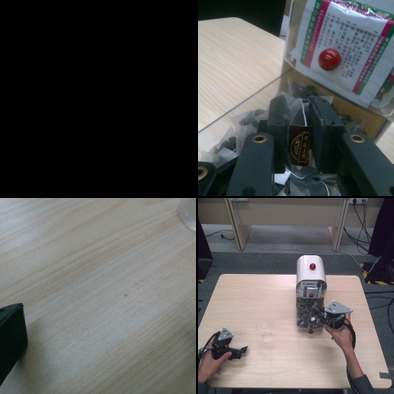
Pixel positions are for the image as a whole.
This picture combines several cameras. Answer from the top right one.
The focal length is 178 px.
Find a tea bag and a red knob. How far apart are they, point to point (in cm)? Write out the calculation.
Tea bag: at (300, 143), depth ≈ 8.9 cm
Red knob: at (329, 59), depth ≈ 13.5 cm
Difference across the image ≈ 5.9 cm
Depth difference = 13.5 - 8.9 = 4.6 cm
Distance = sqrt(difference across the image^2 + depth difference^2) = sqrt(5.9^2 + 4.6^2) = 7.5 cm
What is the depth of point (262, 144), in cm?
6.6
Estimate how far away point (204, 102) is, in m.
0.277
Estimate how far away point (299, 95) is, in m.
0.200
